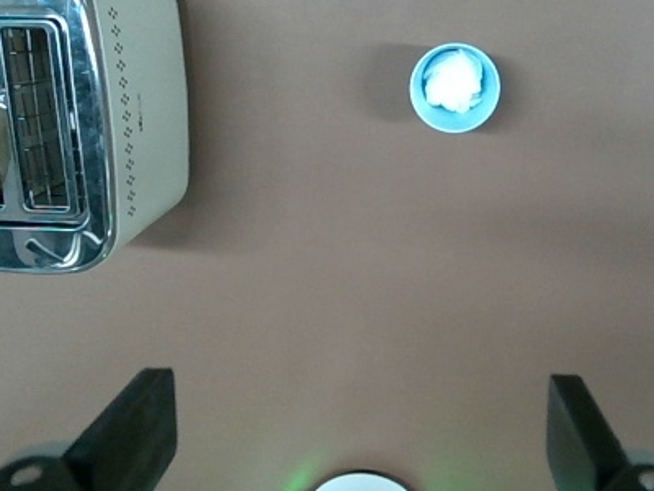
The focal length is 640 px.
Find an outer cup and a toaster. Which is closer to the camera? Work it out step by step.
Outer cup: pixel (450, 121), depth ≈ 57.0 cm
Toaster: pixel (76, 38), depth ≈ 45.5 cm
Comparison: 45.5 < 57.0
Closer: toaster
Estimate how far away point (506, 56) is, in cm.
61.9
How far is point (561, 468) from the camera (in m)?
0.14
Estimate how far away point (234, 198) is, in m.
0.67
